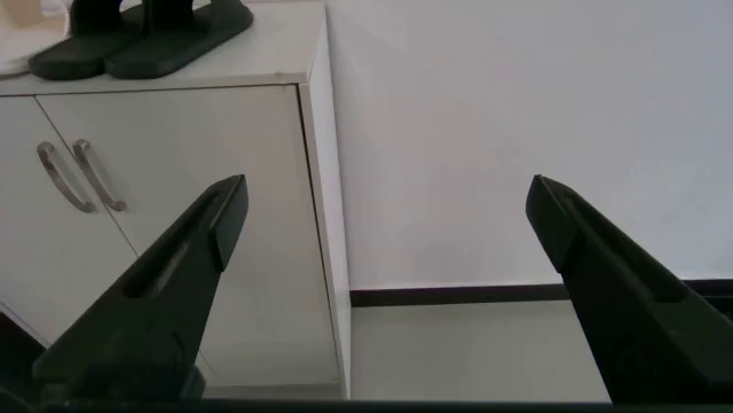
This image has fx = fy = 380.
Point (301, 388) sits seventy-eight centimetres from the camera.
From the lens, point (583, 187) is about seventy-two centimetres away.
The distance from the camera to point (125, 258) is forty-nine centimetres.
